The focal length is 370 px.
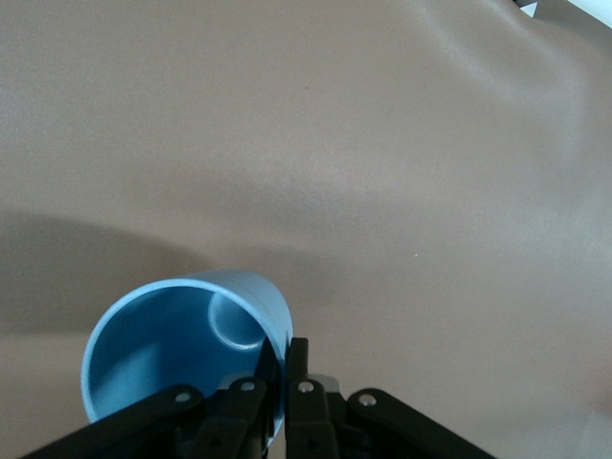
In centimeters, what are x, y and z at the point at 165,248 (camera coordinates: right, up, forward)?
(-10.5, -1.1, 27.0)

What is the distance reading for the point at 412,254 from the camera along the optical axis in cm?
33.8

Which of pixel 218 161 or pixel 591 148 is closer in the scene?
pixel 218 161

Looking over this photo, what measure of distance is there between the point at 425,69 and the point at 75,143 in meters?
0.278

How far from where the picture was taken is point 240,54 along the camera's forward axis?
26.5 centimetres

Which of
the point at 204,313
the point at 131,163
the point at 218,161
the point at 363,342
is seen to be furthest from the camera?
the point at 363,342

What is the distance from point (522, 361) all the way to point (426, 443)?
1.288 feet

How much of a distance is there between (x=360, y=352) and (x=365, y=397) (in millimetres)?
226

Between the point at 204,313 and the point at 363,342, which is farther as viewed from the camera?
the point at 363,342

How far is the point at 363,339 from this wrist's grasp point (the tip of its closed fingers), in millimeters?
179

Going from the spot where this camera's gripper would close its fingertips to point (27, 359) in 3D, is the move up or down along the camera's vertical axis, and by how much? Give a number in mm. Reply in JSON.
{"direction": "down", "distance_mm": 20}

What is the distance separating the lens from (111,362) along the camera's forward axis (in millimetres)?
148

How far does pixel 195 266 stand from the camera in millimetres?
281

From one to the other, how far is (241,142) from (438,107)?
0.180 m

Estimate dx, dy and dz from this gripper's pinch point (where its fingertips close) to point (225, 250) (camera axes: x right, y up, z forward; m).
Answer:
(-0.054, 0.050, 0.121)

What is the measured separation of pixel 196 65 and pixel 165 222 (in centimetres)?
11.1

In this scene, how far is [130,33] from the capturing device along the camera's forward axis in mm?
230

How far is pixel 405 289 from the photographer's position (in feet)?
1.116

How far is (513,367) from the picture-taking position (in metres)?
0.408

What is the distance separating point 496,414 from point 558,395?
102 mm

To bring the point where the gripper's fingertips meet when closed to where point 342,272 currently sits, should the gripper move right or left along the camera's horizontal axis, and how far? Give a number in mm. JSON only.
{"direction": "right", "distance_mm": 39}

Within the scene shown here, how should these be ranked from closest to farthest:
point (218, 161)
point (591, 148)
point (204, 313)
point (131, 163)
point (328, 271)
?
point (204, 313)
point (131, 163)
point (218, 161)
point (328, 271)
point (591, 148)

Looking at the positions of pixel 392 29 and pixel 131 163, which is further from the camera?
pixel 392 29

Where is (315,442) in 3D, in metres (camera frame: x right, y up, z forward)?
(0.001, -0.050, 0.089)

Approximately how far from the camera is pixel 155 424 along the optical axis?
10.1cm

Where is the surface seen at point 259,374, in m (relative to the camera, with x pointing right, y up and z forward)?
(-0.018, -0.050, 0.132)

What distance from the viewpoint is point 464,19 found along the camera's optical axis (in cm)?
31.8
